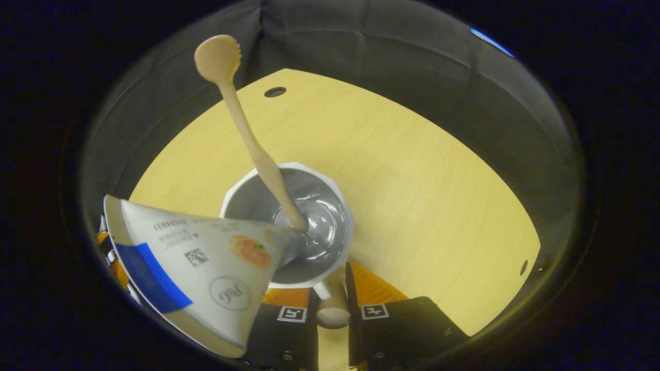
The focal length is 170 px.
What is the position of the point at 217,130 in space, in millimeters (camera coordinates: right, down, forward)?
(-262, -155, 294)

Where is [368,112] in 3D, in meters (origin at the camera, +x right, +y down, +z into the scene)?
(0.082, -0.189, 0.312)

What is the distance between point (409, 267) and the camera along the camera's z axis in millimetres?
183

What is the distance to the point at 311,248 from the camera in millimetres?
154

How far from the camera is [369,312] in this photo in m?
0.065

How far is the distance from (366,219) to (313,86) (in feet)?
1.309

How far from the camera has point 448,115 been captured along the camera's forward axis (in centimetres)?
32.1

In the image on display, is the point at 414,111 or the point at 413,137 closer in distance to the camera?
the point at 413,137

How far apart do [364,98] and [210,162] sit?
1.245 ft

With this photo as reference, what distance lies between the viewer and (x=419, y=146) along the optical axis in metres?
0.274

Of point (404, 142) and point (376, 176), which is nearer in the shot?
point (376, 176)

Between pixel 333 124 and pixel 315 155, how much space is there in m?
0.090

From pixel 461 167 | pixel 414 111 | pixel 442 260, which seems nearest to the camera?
pixel 442 260

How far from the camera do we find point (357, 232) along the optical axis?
0.682 feet

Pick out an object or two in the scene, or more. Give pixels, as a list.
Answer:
- handle [332,312]
- cup [337,206]
- tube [196,257]
- toothbrush [247,139]

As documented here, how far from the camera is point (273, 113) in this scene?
0.307 meters

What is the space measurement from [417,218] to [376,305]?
6.98 inches

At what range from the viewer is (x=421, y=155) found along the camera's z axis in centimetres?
26.4
